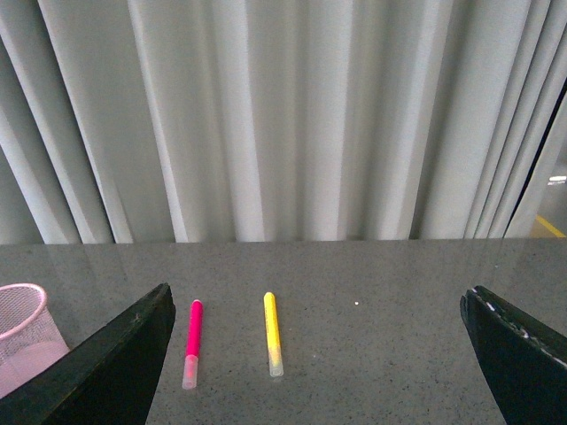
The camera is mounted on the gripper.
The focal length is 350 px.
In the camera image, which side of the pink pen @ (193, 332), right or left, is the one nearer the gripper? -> Right.
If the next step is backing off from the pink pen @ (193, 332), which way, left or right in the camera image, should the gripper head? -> Right.
